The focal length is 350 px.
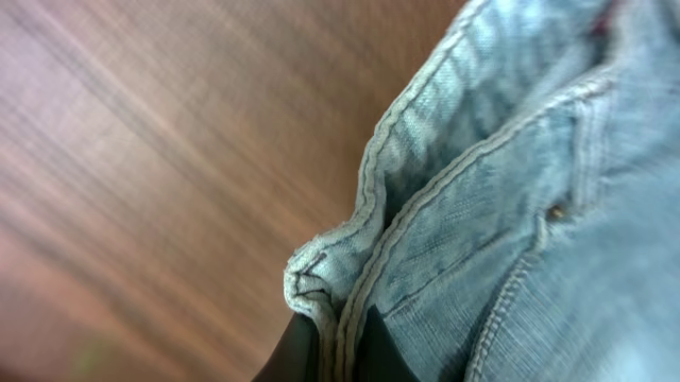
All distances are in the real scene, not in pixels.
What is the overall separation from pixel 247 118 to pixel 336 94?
0.040 meters

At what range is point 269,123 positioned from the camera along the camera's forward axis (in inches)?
5.89

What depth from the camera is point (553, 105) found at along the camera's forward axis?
136mm

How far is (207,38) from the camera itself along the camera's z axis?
13.6 cm

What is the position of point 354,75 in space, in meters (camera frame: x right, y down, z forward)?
(0.006, -0.048, 0.143)

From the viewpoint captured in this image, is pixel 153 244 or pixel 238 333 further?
pixel 238 333

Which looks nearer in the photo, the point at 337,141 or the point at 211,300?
the point at 337,141

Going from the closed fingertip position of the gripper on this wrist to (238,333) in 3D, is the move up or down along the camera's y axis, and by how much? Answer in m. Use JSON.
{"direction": "down", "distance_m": 0.047}

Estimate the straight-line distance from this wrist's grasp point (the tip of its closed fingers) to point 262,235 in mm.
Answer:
86

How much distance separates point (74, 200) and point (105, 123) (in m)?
0.043

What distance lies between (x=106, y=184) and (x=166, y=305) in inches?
2.86

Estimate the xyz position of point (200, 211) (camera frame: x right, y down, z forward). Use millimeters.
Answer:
(-67, 9, 165)

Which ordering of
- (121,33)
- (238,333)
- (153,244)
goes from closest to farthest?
(121,33)
(153,244)
(238,333)

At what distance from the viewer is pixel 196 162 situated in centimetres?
15.6

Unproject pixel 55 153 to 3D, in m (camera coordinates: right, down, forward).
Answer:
(-0.127, -0.017, 0.152)

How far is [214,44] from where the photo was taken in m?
0.136

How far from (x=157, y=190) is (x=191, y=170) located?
0.020m

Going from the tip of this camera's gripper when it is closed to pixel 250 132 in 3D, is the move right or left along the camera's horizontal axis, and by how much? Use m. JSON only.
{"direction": "left", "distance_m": 0.039}

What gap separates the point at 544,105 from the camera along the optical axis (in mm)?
136

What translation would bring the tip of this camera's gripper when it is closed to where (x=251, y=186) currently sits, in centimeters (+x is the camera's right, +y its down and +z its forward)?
(-4.1, -3.6, 6.6)

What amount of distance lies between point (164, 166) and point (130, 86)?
0.036 m

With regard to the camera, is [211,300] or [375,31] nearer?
[375,31]

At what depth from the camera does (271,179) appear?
0.525 ft

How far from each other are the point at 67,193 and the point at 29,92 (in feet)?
0.150

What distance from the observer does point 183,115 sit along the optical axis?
0.147 metres

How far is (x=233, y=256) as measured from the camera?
0.577 feet

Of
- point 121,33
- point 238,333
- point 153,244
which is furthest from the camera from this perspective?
point 238,333
